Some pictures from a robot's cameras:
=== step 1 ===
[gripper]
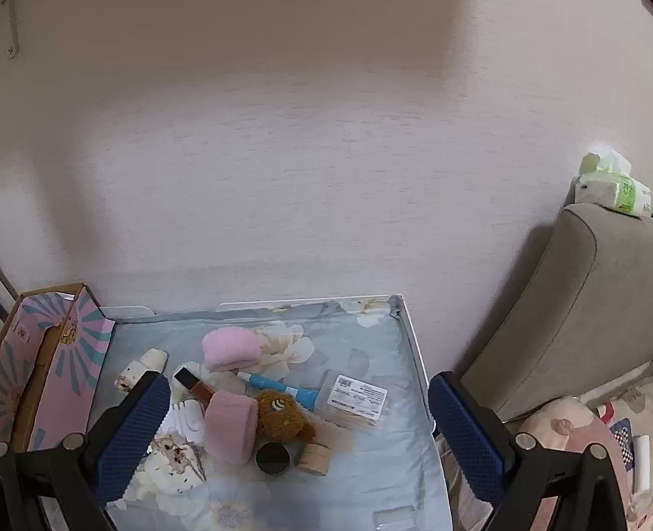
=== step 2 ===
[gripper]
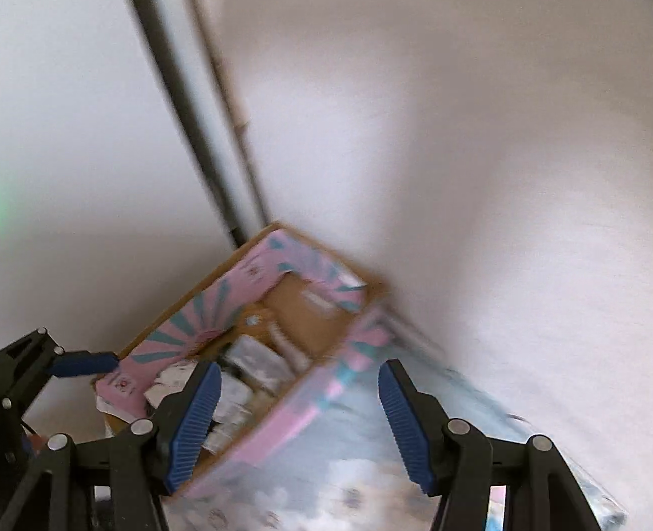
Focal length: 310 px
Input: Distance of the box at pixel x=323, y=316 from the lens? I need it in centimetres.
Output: 37.2
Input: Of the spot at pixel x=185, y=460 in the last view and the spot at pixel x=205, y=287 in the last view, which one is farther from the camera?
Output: spot at pixel x=205, y=287 in the last view
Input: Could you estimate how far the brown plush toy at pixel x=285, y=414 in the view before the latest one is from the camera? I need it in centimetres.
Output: 28.3
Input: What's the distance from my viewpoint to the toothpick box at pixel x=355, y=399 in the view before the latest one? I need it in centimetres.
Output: 30.7
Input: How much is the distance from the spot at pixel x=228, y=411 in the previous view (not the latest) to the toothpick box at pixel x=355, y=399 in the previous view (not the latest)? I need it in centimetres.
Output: 13.5
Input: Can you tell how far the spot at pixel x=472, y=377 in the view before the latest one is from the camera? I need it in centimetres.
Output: 49.6
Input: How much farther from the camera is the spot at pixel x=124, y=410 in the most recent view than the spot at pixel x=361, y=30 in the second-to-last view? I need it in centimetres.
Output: 6.5
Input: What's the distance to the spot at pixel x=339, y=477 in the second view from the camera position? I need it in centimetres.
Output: 25.7
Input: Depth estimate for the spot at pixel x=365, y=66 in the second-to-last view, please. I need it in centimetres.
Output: 23.0
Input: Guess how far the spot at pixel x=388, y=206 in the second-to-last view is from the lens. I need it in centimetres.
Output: 32.5
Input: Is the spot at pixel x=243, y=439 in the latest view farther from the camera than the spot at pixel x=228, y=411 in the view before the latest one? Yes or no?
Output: no
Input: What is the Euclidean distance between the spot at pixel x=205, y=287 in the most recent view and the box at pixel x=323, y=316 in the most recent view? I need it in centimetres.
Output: 14.5
